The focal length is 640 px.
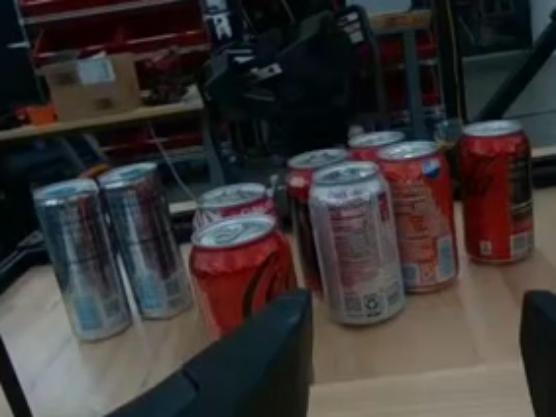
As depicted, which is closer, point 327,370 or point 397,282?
point 327,370

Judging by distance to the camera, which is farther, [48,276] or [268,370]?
[48,276]

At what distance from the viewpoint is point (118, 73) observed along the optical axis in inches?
108.13

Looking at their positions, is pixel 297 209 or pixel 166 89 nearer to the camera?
pixel 297 209

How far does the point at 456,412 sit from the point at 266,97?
33.6 centimetres

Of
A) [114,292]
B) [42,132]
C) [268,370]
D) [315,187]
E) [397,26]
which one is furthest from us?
[42,132]

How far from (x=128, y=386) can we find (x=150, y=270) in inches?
4.73

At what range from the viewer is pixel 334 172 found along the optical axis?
0.50 m

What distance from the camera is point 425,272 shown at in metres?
0.53

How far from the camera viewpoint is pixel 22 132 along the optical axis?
2742 millimetres

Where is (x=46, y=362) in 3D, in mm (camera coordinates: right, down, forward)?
(-192, 130, 563)

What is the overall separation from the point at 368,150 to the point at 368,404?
0.26 m

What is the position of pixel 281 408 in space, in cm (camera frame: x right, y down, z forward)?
(0.1, 2.6, 8.3)

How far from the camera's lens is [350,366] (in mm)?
454

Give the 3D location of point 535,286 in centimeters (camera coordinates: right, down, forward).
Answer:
(21.4, 6.5, 50.6)

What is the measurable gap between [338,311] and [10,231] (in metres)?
2.63

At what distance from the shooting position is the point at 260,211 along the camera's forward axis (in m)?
0.47

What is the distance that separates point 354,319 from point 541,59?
39.7cm

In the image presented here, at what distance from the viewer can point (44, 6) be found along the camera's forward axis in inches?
155.43

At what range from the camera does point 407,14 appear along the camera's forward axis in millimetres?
2440

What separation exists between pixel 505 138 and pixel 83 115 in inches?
97.38

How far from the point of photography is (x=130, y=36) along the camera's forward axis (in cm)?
372.6

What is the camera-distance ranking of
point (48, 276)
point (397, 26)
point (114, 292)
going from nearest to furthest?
point (114, 292)
point (48, 276)
point (397, 26)
